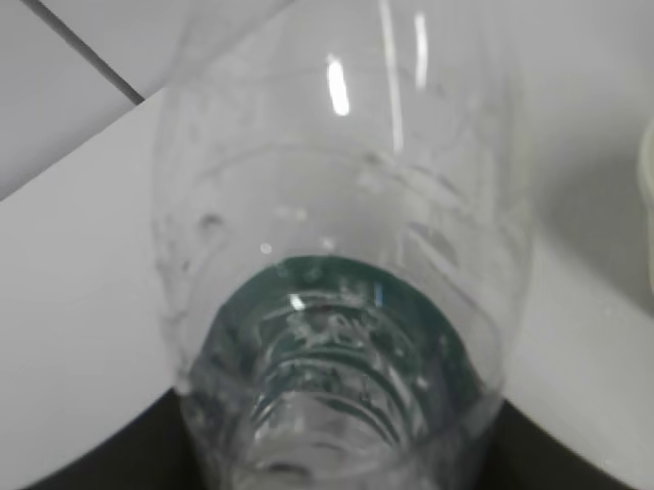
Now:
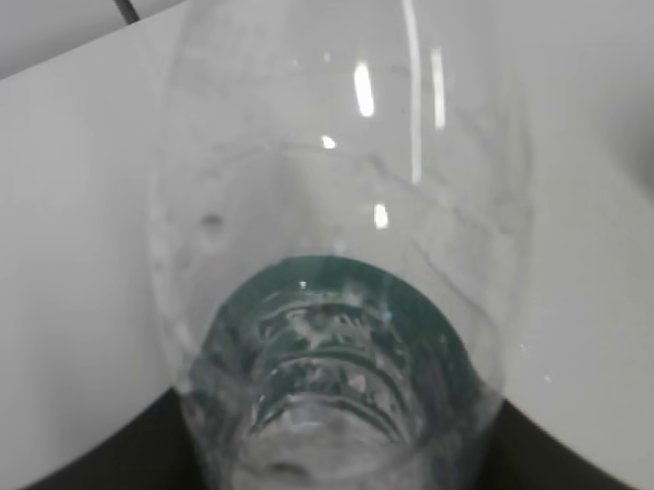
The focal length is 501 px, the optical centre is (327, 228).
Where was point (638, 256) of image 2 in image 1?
[564, 248]
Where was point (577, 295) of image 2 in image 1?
[505, 290]
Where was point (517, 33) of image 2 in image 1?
[461, 48]
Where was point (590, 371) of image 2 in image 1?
[513, 359]
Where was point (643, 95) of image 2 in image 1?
[578, 89]
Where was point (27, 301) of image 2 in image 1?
[76, 333]
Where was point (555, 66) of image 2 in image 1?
[495, 75]
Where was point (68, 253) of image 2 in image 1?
[104, 292]
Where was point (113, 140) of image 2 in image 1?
[136, 196]
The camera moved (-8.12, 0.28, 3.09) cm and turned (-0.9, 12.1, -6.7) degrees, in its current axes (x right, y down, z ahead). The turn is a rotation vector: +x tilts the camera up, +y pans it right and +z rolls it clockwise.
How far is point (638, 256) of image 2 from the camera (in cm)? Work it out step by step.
Match in image 1: (564, 248)
Lens distortion: small
Without the rotation = (564, 248) rotated by (0.9, -12.1, 6.7) degrees = (442, 259)
Parallax in x = 442 − 638 = -196 px
Pixels from centre = 442 − 327 = 115 px
Depth = (focal length × move right − pixels from centre × move ahead) / parallax = (501 × (-8.12) − 115 × 3.09) / (-196) = (-4068.12 − 355.35) / (-196) = -4423.47 / (-196) = 22.6 cm
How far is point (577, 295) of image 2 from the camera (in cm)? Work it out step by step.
Match in image 1: (505, 290)
Lens distortion: small
Without the rotation = (505, 290) rotated by (0.9, -12.1, 6.7) degrees = (385, 293)
Parallax in x = 385 − 577 = -192 px
Pixels from centre = 385 − 327 = 58 px
Depth = (focal length × move right − pixels from centre × move ahead) / parallax = (501 × (-8.12) − 58 × 3.09) / (-192) = (-4068.12 − 179.22) / (-192) = -4247.34 / (-192) = 22.1 cm
